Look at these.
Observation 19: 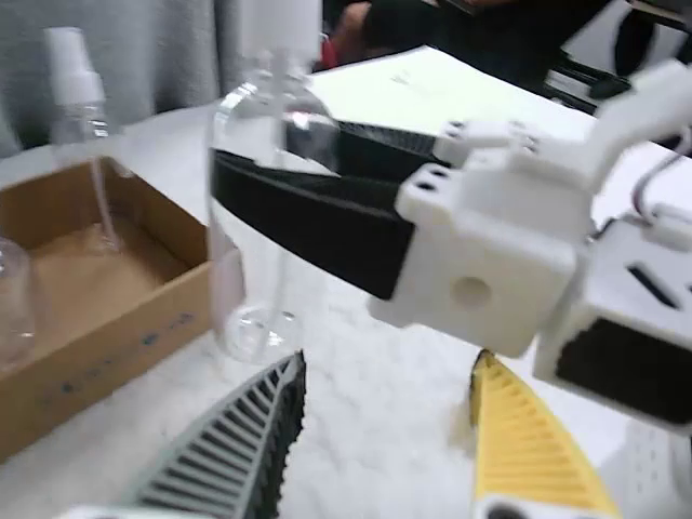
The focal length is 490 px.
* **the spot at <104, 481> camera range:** 261 mm.
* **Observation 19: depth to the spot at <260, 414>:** 98 mm.
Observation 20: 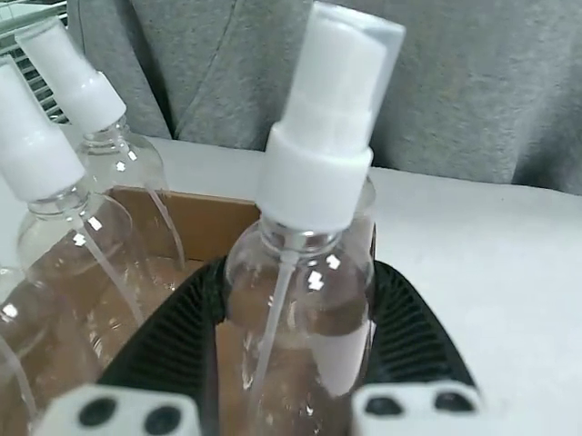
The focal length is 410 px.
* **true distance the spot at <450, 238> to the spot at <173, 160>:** 262 mm.
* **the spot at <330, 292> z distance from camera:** 111 mm.
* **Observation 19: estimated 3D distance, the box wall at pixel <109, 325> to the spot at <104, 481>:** 83 mm.
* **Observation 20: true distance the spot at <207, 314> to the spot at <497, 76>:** 292 mm.
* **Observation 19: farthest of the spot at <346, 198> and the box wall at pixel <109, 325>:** The box wall at pixel <109, 325>.
